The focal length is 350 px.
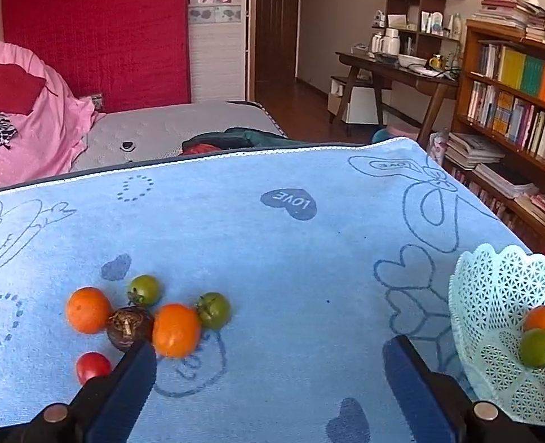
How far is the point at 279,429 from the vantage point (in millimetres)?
201

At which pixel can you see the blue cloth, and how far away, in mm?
(288,206), 421 mm

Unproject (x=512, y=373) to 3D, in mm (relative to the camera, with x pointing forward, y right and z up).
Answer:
(215, 200, -121)

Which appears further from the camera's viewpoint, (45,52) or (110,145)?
(45,52)

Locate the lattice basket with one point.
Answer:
(500, 282)

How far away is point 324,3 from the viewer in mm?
3881

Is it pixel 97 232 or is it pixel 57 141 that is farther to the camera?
pixel 57 141

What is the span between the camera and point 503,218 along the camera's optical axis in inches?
57.75

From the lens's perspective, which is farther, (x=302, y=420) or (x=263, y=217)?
(x=263, y=217)

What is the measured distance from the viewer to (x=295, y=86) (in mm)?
4786

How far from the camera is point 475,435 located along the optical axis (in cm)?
6.1

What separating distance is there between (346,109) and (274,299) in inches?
110.53

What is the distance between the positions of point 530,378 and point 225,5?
3.59 meters

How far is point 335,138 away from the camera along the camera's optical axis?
9.440 ft

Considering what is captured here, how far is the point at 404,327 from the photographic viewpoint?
0.897 ft

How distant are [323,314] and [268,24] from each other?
556.7 cm

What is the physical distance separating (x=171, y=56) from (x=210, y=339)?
9.893 ft

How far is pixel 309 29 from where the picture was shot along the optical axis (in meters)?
4.48

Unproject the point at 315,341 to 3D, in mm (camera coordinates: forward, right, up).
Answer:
(263, 34, -95)
